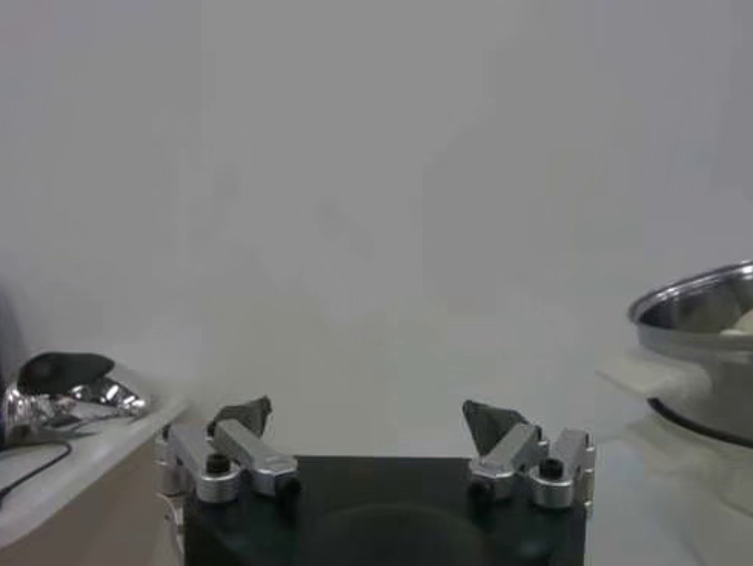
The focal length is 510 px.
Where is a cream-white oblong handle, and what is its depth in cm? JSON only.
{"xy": [650, 376], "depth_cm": 35.6}
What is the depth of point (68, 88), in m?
0.708
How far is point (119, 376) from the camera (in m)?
0.686
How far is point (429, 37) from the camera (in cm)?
66.1
